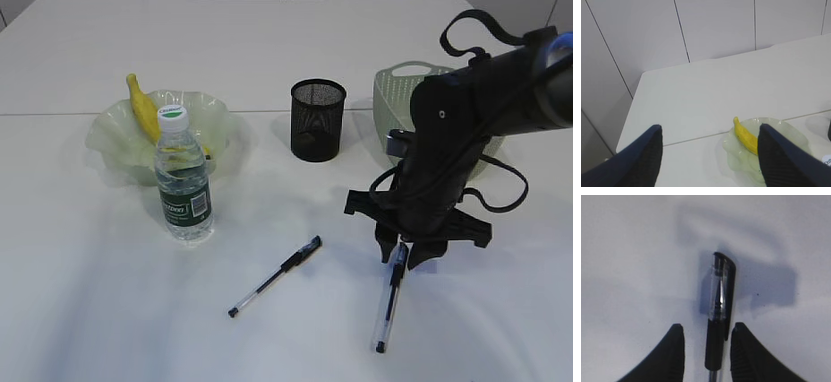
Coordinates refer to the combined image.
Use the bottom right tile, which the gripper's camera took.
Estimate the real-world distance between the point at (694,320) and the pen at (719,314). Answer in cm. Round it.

2 cm

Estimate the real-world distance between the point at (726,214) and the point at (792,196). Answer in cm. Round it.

3 cm

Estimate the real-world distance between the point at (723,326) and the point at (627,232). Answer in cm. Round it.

7 cm

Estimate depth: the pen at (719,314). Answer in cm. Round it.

13 cm

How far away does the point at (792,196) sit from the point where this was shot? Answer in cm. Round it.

12 cm

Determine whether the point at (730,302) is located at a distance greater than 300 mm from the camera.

Nope

